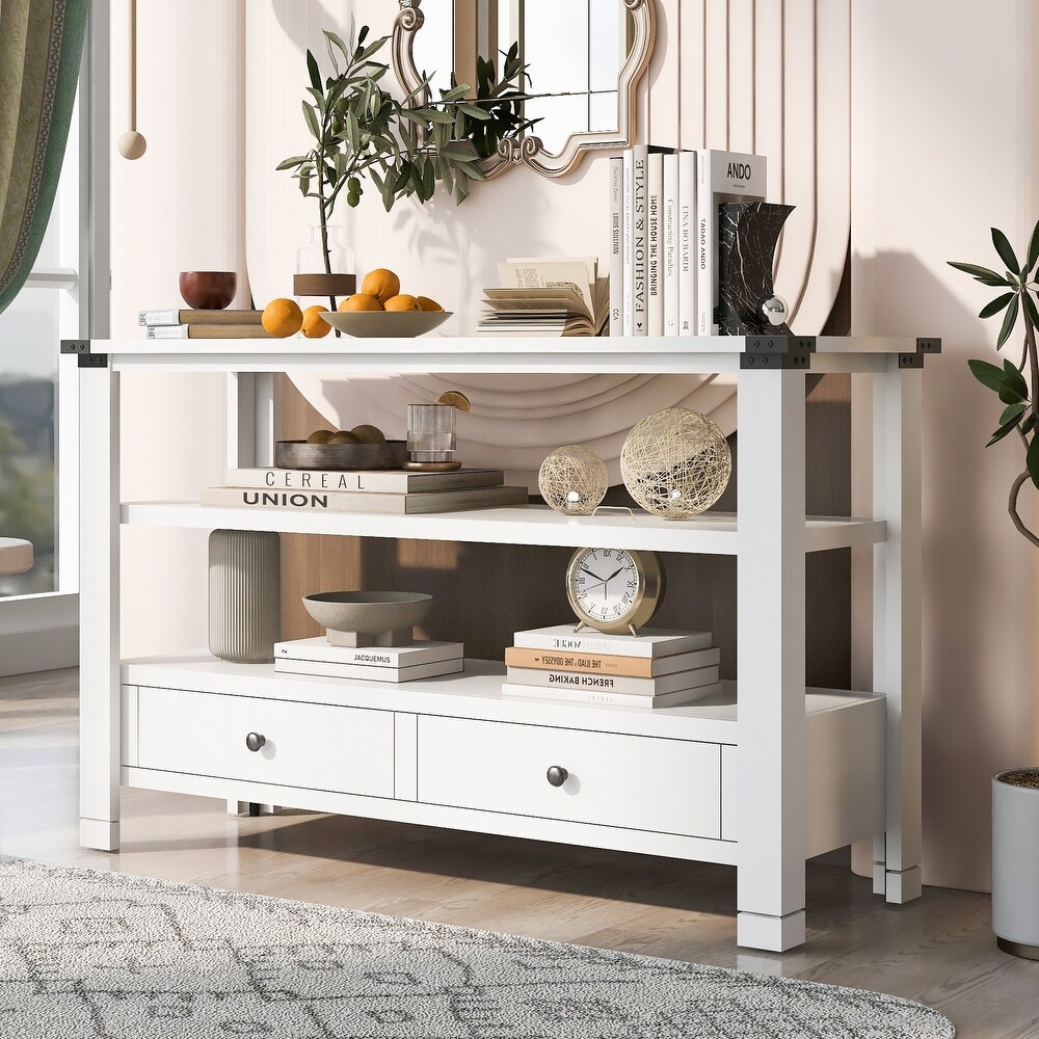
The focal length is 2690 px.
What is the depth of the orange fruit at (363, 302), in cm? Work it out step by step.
Edge pixels: (338, 306), (382, 305)
Real size ≈ 7.5 cm
Size in pixels = sqrt((382 - 338)^2 + (306 - 305)^2) = 44 px
Distance from the camera = focal length * real size / size in pixels = 2690 * 7.5 / 44 = 458.5 cm
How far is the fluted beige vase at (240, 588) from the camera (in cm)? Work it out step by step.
Edge pixels: (244, 530), (244, 663)
Real size ≈ 24.6 cm
Size in pixels = 663 - 530 = 133 px
Distance from the camera = focal length * real size / size in pixels = 2690 * 24.6 / 133 = 497.5 cm
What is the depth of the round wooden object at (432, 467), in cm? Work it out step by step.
Edge pixels: (404, 467), (461, 466)
Real size ≈ 10.1 cm
Size in pixels = sqrt((461 - 404)^2 + (467 - 466)^2) = 57 px
Distance from the camera = focal length * real size / size in pixels = 2690 * 10.1 / 57 = 476.6 cm
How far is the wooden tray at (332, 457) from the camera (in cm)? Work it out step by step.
Edge pixels: (274, 455), (407, 455)
Real size ≈ 23.4 cm
Size in pixels = 407 - 274 = 133 px
Distance from the camera = focal length * real size / size in pixels = 2690 * 23.4 / 133 = 473.3 cm
